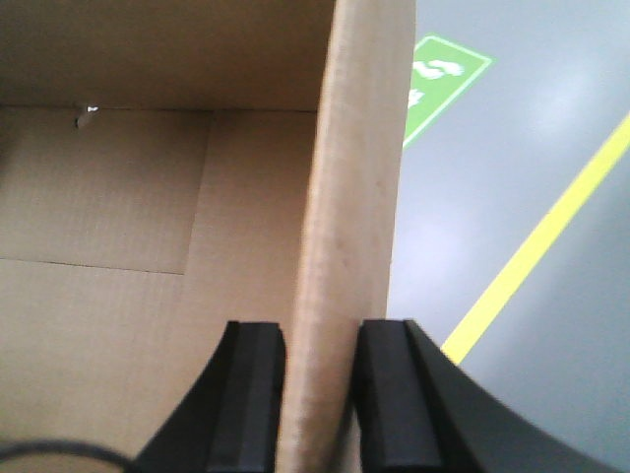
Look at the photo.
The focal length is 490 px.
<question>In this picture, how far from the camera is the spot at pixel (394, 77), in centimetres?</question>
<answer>That's 17.4 cm.</answer>
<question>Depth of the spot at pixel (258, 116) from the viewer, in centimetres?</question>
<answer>Maybe 34.0 cm.</answer>
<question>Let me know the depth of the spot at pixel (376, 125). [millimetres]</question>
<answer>It's 133 mm away.</answer>
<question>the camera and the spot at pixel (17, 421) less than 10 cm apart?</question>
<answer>no</answer>
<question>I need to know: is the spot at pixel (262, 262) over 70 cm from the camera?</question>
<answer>no</answer>
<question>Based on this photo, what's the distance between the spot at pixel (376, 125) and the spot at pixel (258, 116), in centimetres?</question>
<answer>About 22.0 cm, straight-line.</answer>
